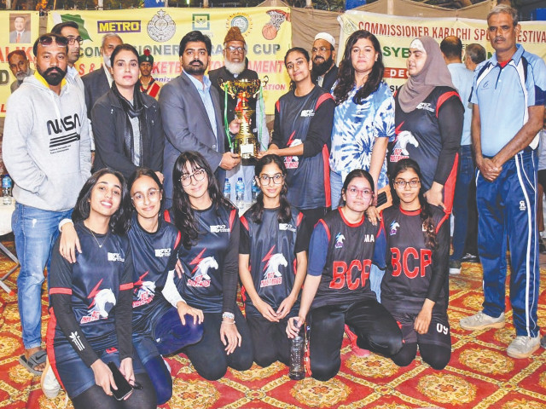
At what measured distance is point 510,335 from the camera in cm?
406

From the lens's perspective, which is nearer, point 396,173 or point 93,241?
point 93,241

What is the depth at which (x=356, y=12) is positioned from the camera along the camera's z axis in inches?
302

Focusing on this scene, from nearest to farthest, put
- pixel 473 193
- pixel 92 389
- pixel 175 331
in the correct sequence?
pixel 92 389 < pixel 175 331 < pixel 473 193

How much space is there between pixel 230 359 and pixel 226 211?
92 centimetres

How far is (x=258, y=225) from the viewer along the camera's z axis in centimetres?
376

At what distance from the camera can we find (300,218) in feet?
12.4

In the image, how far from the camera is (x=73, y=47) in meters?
4.34

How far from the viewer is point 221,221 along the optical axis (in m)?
3.63

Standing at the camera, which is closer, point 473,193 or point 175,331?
point 175,331

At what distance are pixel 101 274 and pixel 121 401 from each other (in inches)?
25.7

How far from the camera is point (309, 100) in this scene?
399 centimetres

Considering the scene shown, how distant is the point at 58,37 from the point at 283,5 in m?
4.75

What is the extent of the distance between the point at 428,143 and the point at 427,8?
5053mm

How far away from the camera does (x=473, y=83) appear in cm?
396

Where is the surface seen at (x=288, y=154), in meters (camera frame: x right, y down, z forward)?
(0.11, -0.34, 3.91)

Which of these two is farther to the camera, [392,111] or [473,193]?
[473,193]

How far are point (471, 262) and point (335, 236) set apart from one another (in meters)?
3.00

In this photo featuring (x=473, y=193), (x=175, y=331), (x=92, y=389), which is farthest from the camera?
(x=473, y=193)

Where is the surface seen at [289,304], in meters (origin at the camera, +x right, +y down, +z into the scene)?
(0.11, 0.65, 3.68)

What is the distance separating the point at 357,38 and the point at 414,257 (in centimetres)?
151

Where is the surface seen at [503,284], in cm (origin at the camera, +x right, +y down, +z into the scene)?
(164, 57, 406)

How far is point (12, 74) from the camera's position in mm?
7738
